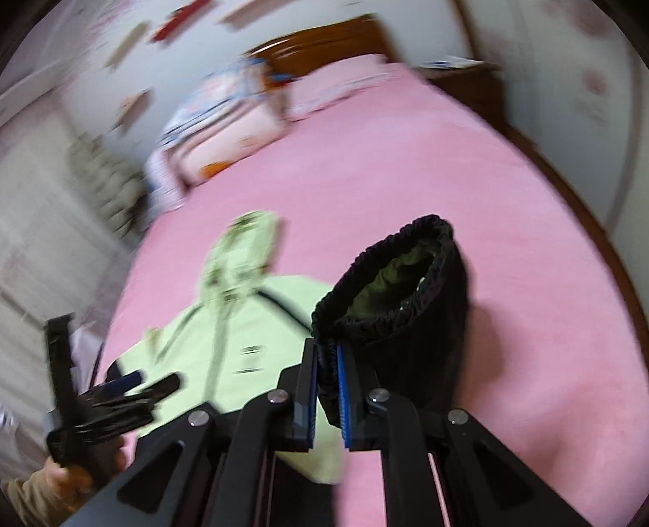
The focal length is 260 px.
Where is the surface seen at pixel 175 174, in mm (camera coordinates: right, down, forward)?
(-865, -529, 1256)

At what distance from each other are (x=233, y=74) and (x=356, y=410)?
1446 mm

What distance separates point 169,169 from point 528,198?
1.59 m

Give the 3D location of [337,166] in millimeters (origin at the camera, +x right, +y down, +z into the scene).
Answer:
(40, -303, 756)

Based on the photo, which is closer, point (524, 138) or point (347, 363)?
point (347, 363)

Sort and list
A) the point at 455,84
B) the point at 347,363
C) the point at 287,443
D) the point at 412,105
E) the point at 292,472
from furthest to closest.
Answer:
the point at 455,84 > the point at 412,105 > the point at 292,472 > the point at 347,363 > the point at 287,443

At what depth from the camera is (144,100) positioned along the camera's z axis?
1427 millimetres

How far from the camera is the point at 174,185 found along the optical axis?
4.135 feet

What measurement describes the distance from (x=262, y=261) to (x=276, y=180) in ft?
1.42

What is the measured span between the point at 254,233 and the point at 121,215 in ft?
5.61

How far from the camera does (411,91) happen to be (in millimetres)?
919

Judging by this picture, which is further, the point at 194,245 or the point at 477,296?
the point at 194,245

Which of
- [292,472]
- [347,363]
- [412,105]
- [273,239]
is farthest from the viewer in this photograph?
[412,105]

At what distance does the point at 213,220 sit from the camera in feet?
3.12

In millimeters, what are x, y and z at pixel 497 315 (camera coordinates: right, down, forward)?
(249, 72, 302)

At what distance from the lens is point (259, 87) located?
103.9 cm

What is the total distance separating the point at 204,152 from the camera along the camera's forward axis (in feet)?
3.94

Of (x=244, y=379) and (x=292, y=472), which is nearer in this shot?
(x=292, y=472)

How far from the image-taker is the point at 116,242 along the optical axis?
1760mm

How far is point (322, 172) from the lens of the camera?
77.0cm

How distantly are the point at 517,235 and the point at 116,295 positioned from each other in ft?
8.20

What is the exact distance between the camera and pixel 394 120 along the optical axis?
0.80 m

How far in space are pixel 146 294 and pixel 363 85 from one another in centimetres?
147.0
